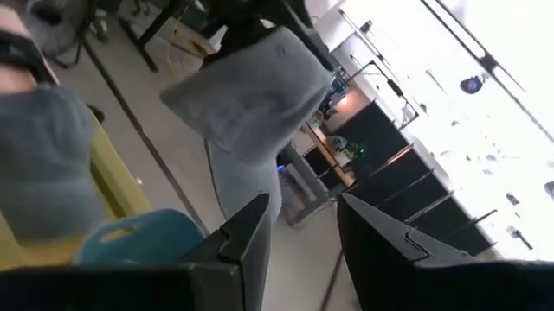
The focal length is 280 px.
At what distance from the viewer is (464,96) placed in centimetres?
367.6

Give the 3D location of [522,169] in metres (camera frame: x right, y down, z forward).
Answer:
(3.031, 0.173, 3.511)

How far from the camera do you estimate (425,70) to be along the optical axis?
3812 mm

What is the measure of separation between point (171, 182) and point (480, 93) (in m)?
3.83

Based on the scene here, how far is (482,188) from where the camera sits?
370.2 cm

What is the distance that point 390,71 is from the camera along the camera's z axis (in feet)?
13.14

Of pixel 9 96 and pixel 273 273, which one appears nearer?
pixel 9 96

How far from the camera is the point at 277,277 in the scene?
2360mm

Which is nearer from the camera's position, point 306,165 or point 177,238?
point 177,238

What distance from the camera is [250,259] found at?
0.07 metres

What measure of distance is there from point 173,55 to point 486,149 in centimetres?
430.5

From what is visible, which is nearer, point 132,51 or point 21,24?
point 21,24

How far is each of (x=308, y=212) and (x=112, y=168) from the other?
296.1 centimetres

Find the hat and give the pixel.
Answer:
[251,95]

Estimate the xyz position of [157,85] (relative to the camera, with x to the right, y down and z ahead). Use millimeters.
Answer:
(-1298, -740, 2902)

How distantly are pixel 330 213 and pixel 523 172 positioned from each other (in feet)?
8.67

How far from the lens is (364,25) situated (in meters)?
4.05

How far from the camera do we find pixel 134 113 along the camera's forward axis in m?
2.26
